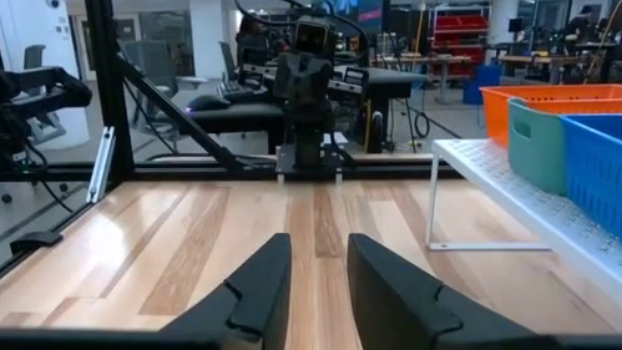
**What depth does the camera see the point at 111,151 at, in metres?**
Approx. 0.723 metres.

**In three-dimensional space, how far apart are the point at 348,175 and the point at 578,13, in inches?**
Approx. 197.2 inches.

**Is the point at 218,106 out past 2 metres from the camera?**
No.

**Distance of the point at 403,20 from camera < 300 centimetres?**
No.

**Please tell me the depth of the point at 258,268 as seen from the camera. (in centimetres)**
Approx. 8.1 centimetres.

